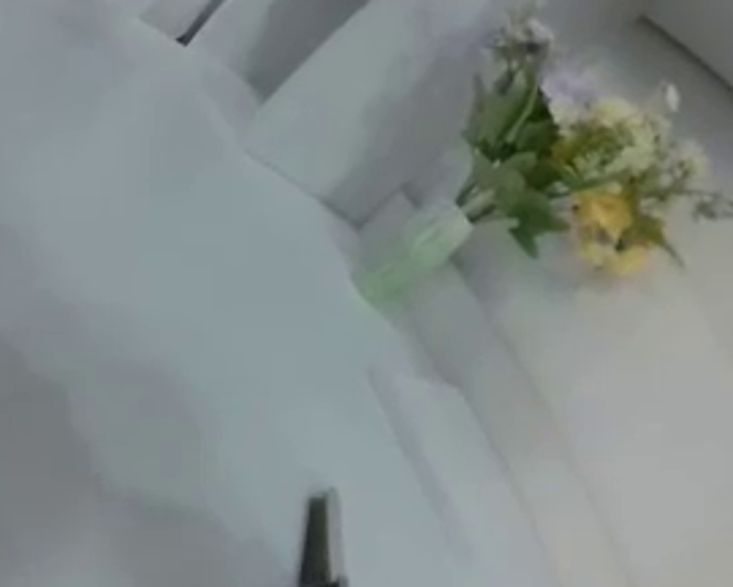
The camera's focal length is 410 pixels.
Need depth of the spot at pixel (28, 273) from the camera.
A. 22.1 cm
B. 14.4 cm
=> B
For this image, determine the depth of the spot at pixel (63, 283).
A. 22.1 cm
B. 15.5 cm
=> B
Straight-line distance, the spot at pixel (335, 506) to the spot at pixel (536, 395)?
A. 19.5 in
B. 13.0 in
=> B
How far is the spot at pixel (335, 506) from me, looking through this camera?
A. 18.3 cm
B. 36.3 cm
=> A
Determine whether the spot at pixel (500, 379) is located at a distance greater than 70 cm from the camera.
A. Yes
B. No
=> B
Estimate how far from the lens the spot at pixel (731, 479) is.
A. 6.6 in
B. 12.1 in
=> B
